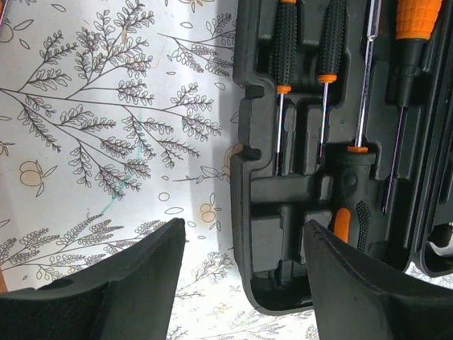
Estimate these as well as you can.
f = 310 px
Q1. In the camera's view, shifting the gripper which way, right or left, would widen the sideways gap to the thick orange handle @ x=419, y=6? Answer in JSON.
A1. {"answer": "left"}

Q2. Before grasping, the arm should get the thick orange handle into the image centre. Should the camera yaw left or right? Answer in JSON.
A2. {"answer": "right"}

